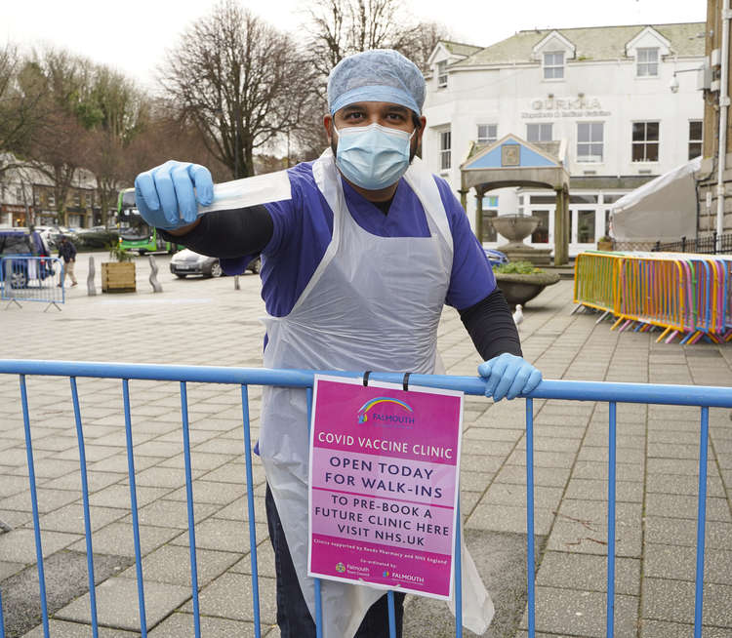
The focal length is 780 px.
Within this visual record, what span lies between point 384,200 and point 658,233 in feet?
67.0

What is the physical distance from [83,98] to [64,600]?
61669 mm

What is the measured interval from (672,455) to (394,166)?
12.5 ft

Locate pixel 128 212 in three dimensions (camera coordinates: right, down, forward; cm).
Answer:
(-1209, -544, 3966)

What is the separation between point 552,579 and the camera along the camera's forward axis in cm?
329

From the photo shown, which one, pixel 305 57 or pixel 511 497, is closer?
pixel 511 497

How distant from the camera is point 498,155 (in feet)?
66.5

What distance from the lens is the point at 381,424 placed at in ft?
6.36

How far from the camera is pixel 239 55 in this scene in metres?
41.0

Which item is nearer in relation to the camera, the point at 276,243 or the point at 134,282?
the point at 276,243

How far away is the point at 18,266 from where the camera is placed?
18.8 metres

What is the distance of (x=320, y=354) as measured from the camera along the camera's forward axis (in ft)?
6.84

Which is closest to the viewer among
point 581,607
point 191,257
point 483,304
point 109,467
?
point 483,304

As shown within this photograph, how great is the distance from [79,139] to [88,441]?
166 feet

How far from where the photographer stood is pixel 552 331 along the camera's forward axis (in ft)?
38.3

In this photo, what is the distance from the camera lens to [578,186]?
3538 cm

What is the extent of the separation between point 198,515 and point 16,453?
2.04m

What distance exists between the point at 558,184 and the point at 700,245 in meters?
3.86

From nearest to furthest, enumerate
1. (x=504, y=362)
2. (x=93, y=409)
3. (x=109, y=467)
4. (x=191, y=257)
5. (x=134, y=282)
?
(x=504, y=362), (x=109, y=467), (x=93, y=409), (x=134, y=282), (x=191, y=257)

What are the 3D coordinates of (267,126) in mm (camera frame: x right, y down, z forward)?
(-5435, -10680, 43188)

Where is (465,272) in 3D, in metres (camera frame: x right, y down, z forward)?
(0.29, -0.13, 2.25)

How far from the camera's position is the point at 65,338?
1194cm

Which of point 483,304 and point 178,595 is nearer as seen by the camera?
point 483,304
